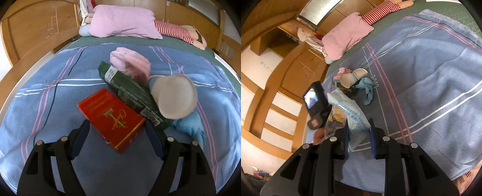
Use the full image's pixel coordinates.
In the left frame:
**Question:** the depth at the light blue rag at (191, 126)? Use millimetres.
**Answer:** Its depth is about 98 mm.

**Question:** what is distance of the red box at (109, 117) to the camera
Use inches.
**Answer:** It's 4.4 in away.

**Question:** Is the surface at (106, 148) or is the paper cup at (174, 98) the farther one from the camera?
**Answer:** The surface at (106, 148) is farther.

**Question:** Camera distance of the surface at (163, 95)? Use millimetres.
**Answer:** Looks like 95 mm.

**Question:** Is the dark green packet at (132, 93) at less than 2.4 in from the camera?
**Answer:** No

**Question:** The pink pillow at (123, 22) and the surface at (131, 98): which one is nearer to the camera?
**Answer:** The surface at (131, 98) sits closer.

